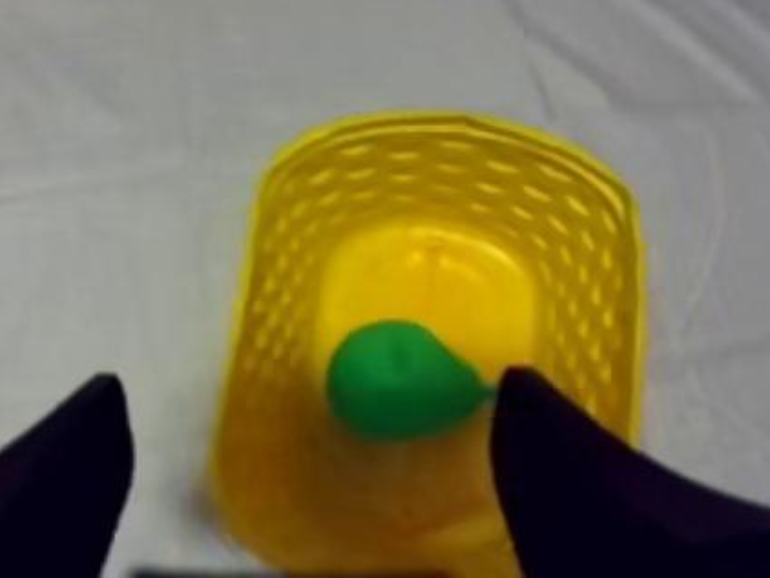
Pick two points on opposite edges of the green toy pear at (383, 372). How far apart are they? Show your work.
Physical span ~ 7.2 cm
Endpoints: (345, 338), (447, 431)
Span in the image = sqrt((447 - 345)**2 + (431 - 338)**2) = 138 px
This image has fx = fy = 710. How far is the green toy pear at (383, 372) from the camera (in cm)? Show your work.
Depth = focal length * physical span / span in the image = 710 * 7.2 / 138 = 37.0 cm
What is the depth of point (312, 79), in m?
0.445
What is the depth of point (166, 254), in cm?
40.8
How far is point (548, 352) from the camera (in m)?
0.376
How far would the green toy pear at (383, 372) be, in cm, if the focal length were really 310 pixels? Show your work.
Depth = focal length * physical span / span in the image = 310 * 7.2 / 138 = 16.2 cm
